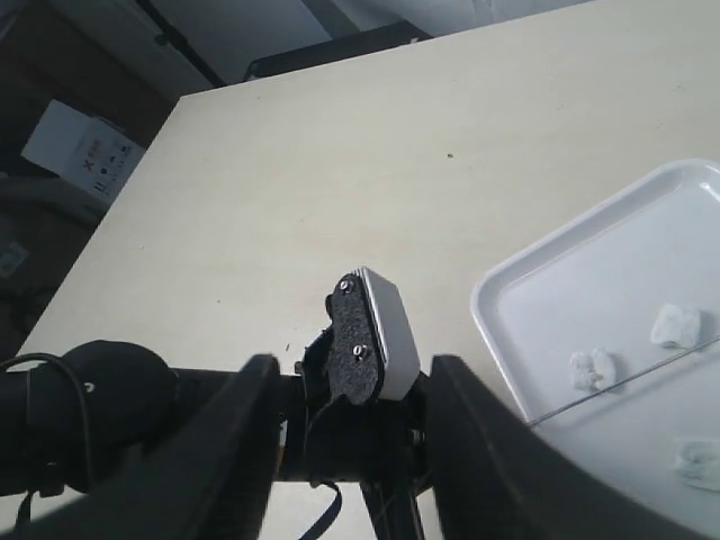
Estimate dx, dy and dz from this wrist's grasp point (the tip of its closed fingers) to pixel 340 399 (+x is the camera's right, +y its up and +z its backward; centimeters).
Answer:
(-0.7, -3.6, -12.7)

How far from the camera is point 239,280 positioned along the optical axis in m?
0.628

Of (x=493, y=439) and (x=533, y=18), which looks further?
(x=533, y=18)

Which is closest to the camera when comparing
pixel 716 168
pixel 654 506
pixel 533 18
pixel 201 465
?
pixel 201 465

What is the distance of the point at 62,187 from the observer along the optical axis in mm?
1577

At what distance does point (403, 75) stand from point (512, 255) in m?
0.315

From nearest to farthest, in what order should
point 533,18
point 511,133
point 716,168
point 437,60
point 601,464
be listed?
point 601,464, point 716,168, point 511,133, point 533,18, point 437,60

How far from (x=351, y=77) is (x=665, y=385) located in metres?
0.538

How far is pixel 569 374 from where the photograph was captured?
36.3 centimetres

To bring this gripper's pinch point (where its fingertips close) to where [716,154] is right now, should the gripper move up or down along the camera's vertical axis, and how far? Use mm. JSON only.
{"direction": "up", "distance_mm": 96}

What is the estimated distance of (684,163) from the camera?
0.388m

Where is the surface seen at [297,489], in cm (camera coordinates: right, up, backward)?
(-4.7, -18.9, -43.4)

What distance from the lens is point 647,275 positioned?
1.211 feet

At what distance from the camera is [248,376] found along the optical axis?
10.4cm

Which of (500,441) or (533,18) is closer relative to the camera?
(500,441)

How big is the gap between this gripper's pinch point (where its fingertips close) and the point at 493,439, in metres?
0.042

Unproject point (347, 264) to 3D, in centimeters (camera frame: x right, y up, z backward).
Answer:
(-1.1, -1.8, -54.0)

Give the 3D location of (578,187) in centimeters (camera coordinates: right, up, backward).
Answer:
(17.4, 4.7, -43.9)

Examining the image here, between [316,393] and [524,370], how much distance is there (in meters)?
0.178

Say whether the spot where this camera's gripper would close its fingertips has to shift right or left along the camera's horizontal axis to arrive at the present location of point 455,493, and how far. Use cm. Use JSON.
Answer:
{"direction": "right", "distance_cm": 1.7}

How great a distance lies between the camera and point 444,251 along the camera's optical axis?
1.575ft

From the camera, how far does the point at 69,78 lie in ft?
5.664

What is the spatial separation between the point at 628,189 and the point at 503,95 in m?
0.188

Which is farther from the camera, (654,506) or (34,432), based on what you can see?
(654,506)

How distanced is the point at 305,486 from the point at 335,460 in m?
0.202

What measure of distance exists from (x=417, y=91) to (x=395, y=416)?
457mm

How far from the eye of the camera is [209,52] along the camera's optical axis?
1515 mm
